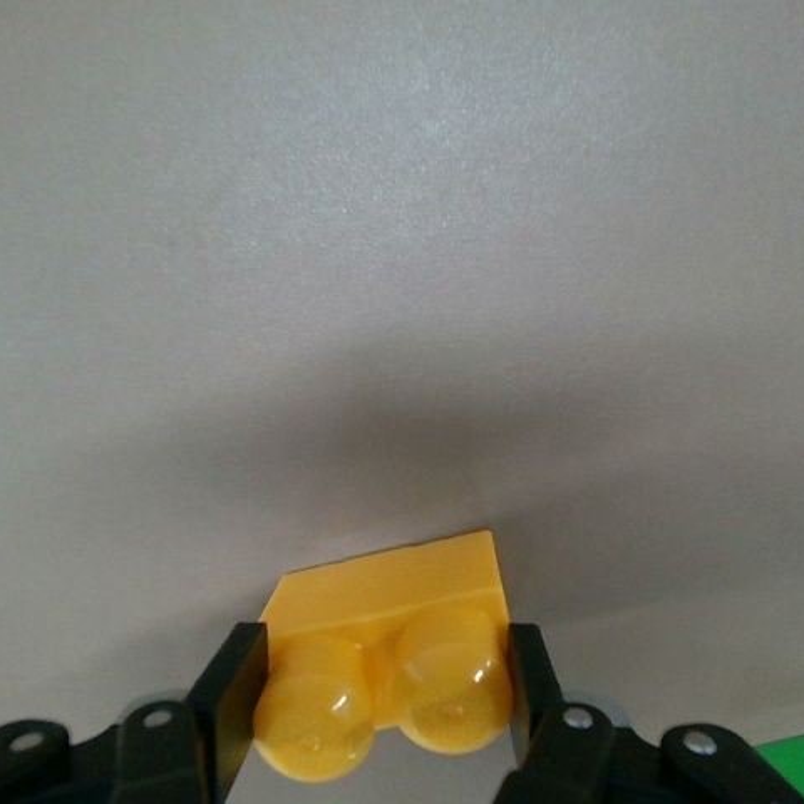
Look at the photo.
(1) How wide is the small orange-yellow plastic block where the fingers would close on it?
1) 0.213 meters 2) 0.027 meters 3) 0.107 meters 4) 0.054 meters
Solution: 4)
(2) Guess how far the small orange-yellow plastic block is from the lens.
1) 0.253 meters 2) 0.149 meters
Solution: 2)
